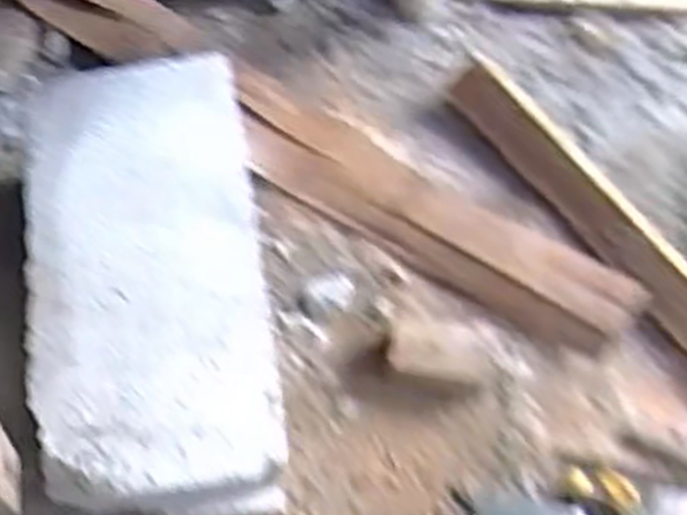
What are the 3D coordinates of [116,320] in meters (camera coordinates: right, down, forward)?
(-0.184, 0.051, 0.750)

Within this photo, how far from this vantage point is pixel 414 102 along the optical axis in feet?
3.314

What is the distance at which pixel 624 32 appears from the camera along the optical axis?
105.4 centimetres

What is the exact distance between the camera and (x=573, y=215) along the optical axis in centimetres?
92.7

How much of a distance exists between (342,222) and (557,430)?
27.0 cm

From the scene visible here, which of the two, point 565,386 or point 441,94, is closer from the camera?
point 565,386

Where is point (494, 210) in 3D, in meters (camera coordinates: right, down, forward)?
(0.134, -0.043, 0.936)

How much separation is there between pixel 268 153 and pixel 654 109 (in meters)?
0.378

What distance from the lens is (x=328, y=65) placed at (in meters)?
1.031

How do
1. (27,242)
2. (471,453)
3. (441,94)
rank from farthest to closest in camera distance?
(441,94), (471,453), (27,242)

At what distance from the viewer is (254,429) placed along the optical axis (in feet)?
2.364

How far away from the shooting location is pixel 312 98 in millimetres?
1007

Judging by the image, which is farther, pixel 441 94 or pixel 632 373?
pixel 441 94

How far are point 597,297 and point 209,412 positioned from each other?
370 mm

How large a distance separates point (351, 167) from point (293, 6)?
20.5 centimetres

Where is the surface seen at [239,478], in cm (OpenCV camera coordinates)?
(-7.8, 16.5, 70.3)

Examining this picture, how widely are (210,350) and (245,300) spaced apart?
0.051 meters

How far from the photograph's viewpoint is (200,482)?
0.697 metres

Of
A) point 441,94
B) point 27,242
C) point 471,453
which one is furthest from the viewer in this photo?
point 441,94

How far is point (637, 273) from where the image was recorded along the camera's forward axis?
2.964 feet

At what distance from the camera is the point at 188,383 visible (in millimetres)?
734

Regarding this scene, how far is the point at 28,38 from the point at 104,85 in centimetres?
23.0
